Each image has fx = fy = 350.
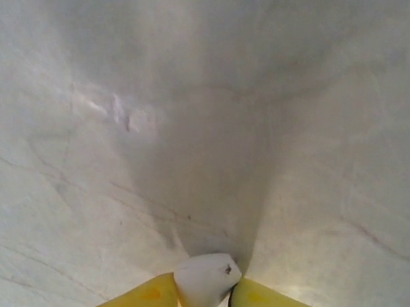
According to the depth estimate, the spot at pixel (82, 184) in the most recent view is 8.4 cm from the camera.
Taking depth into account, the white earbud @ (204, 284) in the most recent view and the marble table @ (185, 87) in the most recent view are 4.8 cm apart.
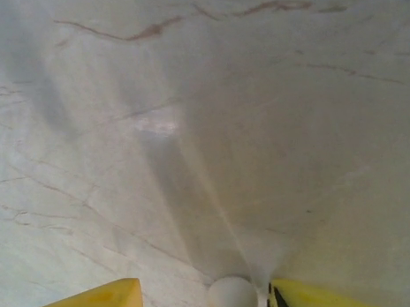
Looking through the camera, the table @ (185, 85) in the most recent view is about 7.1 cm away.
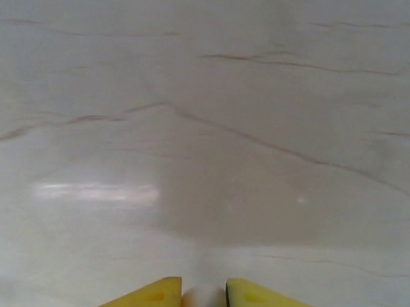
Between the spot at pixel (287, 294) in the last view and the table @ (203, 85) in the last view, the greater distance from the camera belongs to the spot at pixel (287, 294) in the last view.
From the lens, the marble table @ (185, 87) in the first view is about 6.8 cm away.
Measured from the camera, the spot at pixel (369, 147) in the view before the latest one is 6.4 cm away.
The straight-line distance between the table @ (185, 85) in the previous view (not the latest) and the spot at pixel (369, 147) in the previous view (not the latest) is 3.7 cm.
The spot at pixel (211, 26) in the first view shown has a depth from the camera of 6.2 cm.
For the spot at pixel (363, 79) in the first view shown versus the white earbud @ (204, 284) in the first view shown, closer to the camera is the spot at pixel (363, 79) in the first view shown.
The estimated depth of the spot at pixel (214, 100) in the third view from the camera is 9.2 cm.
